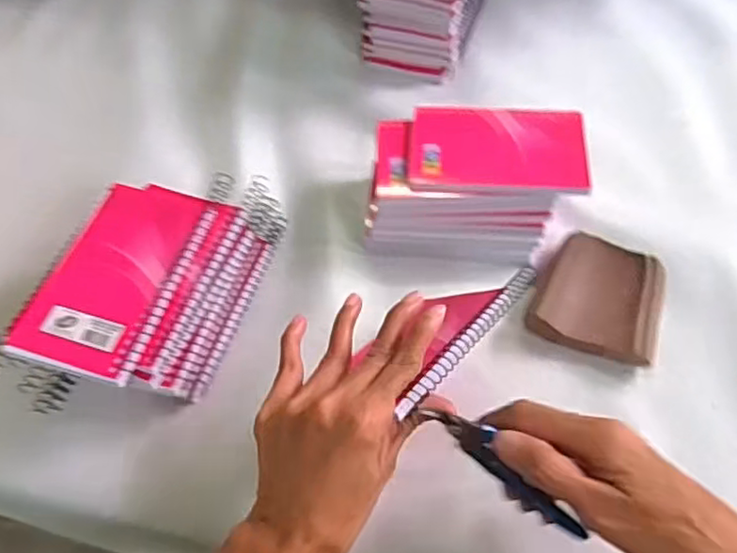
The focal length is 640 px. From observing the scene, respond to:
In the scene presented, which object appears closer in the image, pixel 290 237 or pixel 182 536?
pixel 182 536

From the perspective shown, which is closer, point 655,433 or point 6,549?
point 655,433

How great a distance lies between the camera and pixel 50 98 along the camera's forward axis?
0.62 metres

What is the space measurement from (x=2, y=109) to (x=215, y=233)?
329mm

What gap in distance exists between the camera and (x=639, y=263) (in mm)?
474

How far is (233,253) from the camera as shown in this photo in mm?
453

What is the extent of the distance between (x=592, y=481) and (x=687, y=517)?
4.1 centimetres

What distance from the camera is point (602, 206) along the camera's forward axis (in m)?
0.53

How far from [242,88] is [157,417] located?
1.075 feet

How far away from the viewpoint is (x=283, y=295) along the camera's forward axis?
49.2cm

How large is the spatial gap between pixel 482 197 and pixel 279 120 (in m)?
0.22

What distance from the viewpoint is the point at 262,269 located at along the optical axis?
49.6cm

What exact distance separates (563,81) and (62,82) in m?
0.49

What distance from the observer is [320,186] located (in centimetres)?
55.7

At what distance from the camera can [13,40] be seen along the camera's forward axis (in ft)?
2.18

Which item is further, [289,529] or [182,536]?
[182,536]

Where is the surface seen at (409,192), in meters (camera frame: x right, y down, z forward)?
(0.030, -0.063, 0.477)

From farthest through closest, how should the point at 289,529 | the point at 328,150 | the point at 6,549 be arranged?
the point at 6,549 → the point at 328,150 → the point at 289,529

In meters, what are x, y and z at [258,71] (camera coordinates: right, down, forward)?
(-0.108, -0.202, 0.631)

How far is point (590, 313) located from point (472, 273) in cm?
9.4

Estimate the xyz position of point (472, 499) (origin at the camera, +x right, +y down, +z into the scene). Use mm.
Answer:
(65, 141, 404)

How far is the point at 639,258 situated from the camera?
47.6 cm

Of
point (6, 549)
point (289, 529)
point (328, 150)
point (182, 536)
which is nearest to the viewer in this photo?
point (289, 529)
